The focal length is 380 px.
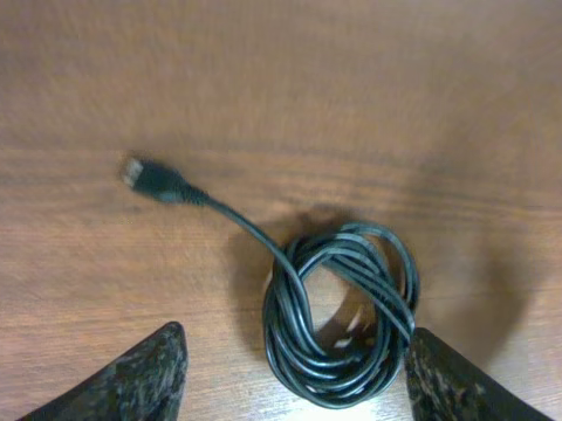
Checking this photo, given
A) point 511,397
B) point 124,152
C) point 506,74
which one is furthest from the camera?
point 506,74

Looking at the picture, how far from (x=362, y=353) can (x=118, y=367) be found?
0.701 feet

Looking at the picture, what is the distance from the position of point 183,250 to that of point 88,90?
0.11 metres

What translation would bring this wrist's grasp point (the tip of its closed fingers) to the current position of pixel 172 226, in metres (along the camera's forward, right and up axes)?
(0.144, -0.071, 0.024)

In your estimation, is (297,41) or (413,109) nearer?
(297,41)

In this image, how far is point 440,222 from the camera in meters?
0.32

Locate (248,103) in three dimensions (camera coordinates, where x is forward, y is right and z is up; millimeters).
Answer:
(267, -22, 75)

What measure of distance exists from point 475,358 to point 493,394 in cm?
30.7

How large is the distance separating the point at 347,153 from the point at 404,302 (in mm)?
118

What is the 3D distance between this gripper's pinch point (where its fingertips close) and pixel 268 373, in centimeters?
17.2

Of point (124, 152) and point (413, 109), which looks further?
point (413, 109)

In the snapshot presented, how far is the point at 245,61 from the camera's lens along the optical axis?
269 millimetres

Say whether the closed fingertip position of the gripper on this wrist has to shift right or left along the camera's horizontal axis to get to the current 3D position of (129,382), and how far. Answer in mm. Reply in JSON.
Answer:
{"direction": "left", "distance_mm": 31}

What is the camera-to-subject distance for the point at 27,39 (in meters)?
0.22

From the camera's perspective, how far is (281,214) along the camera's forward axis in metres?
0.27

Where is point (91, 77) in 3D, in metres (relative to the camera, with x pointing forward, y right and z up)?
(0.231, -0.112, 0.079)

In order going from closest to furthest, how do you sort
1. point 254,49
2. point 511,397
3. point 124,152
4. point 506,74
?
1. point 511,397
2. point 124,152
3. point 254,49
4. point 506,74

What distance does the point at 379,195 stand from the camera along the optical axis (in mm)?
299

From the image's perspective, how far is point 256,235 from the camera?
22.5 cm

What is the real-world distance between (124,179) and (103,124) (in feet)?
0.11

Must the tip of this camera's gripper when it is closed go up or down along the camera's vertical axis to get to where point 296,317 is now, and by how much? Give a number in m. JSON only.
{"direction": "down", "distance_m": 0.031}

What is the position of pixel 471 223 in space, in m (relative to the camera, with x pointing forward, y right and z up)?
(0.334, 0.173, -0.012)

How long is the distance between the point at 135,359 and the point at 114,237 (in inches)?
6.58

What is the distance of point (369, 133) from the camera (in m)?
0.30

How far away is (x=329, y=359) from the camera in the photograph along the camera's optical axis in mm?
241

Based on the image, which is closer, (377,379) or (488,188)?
(377,379)

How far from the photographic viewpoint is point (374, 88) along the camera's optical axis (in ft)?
1.02
